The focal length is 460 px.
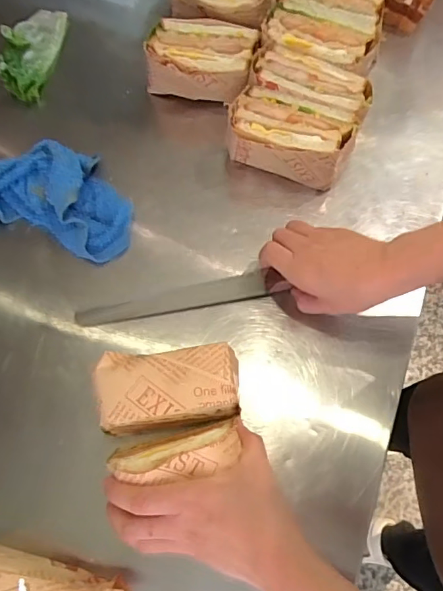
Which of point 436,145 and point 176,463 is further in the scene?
point 436,145

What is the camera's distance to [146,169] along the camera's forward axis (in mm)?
575

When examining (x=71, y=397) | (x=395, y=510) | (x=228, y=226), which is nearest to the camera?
(x=71, y=397)

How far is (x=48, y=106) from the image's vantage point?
2.027ft

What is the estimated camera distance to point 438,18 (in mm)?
653

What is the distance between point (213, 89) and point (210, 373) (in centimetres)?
34.9

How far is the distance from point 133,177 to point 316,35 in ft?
0.870

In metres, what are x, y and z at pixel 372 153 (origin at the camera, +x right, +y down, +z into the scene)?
(0.181, -0.169, 0.566)

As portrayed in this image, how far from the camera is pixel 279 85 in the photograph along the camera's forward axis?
520 millimetres

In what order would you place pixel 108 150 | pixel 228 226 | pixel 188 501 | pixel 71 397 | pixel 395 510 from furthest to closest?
pixel 395 510, pixel 108 150, pixel 228 226, pixel 71 397, pixel 188 501

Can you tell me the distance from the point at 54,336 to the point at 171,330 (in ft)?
0.399

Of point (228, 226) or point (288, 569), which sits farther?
point (228, 226)

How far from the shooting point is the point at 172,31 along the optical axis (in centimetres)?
56.2

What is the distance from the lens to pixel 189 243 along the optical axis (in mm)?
529

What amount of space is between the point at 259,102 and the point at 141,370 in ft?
1.041

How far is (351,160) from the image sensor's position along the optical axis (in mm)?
556

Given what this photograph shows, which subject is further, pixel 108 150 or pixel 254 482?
pixel 108 150

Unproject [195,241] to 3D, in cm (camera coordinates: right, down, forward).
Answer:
(-3.0, -6.0, 52.8)

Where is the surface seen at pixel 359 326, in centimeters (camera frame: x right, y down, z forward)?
(14.4, 3.3, 48.3)

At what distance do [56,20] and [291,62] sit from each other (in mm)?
344

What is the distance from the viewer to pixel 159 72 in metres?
0.559

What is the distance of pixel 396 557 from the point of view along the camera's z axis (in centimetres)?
91.4

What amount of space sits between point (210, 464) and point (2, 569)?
17.9 centimetres
